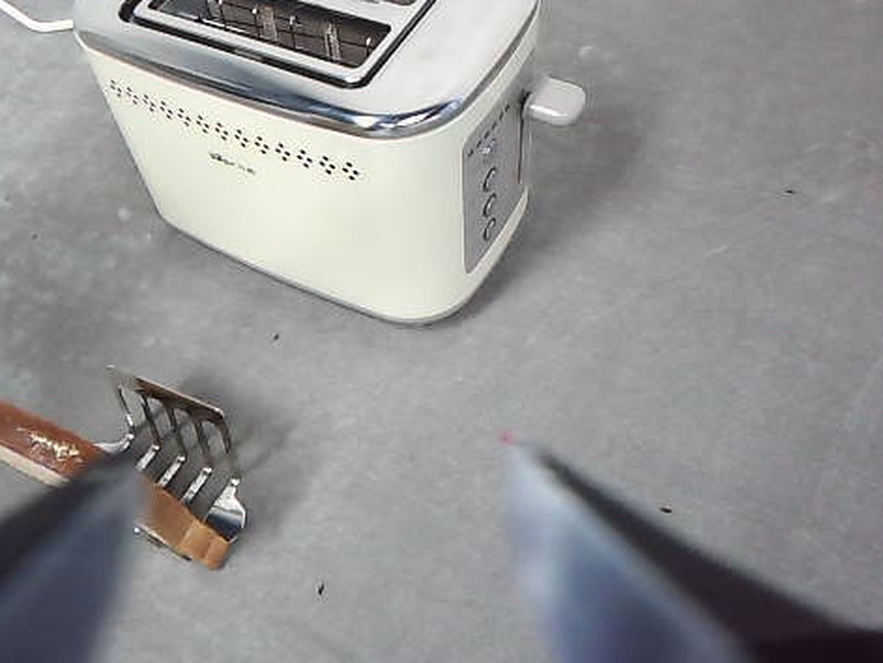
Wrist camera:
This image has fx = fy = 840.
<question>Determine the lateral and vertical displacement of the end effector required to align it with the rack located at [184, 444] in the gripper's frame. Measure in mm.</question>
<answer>83 millimetres left and 182 millimetres down.</answer>
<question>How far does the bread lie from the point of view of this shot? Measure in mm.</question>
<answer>Approx. 362 millimetres.</answer>
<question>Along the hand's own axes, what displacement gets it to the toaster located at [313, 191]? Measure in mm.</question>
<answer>7 millimetres left, 34 millimetres down and 326 millimetres forward.</answer>
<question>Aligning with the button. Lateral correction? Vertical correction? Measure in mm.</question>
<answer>118 millimetres right and 11 millimetres up.</answer>
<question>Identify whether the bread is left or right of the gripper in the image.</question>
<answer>Left.</answer>
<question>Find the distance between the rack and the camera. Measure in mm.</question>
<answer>Approx. 486 millimetres.</answer>
